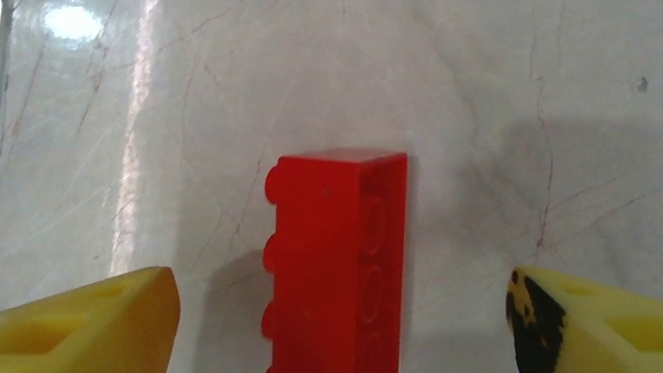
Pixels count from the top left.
The gripper tips — how far from the red brick? -> ~0.5cm.
